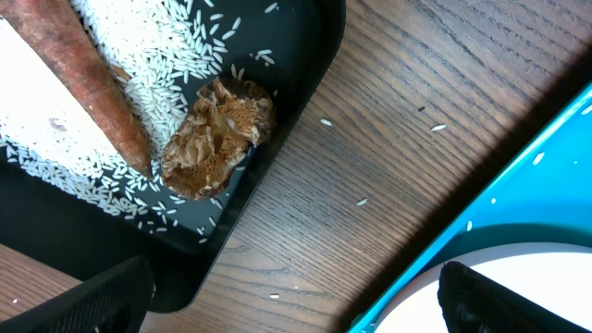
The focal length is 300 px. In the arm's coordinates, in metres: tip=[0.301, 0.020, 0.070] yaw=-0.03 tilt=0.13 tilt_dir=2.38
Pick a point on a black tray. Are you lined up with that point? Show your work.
Black tray: at (58, 229)
Going straight down, the gripper lands at: (308, 177)
Gap right in the image ≈ -0.143 m
Gap up in the image ≈ -0.032 m
Image right, in the arm's axes = (cos(yaw), sin(yaw)) = (cos(-0.03), sin(-0.03)) = (1.000, -0.030)
Image up, in the arm's axes = (-sin(yaw), cos(yaw)) = (0.030, 1.000)
Move = gap right * image right + gap up * image up = -0.143 * (1.000, -0.030) + (-0.032) * (0.030, 1.000) = (-0.144, -0.028) m
New position = tip + move = (0.301, 0.020) + (-0.144, -0.028) = (0.157, -0.008) m
Distance to move = sqrt((-0.144)^2 + (-0.028)^2) = 0.147 m
Lined up (within 0.02 m)? 0.147 >= 0.02, so no
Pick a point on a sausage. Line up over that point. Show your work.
Sausage: at (43, 21)
Going straight down, the gripper lands at: (308, 177)
Gap right in the image ≈ -0.112 m
Gap up in the image ≈ 0.077 m
Image right, in the arm's axes = (cos(yaw), sin(yaw)) = (cos(-0.03), sin(-0.03)) = (1.000, -0.030)
Image up, in the arm's axes = (-sin(yaw), cos(yaw)) = (0.030, 1.000)
Move = gap right * image right + gap up * image up = -0.112 * (1.000, -0.030) + 0.077 * (0.030, 1.000) = (-0.110, 0.080) m
New position = tip + move = (0.301, 0.020) + (-0.110, 0.080) = (0.191, 0.100) m
Distance to move = sqrt((-0.110)^2 + 0.080^2) = 0.136 m
Lined up to begin with (within 0.02 m)? 0.136 >= 0.02, so no
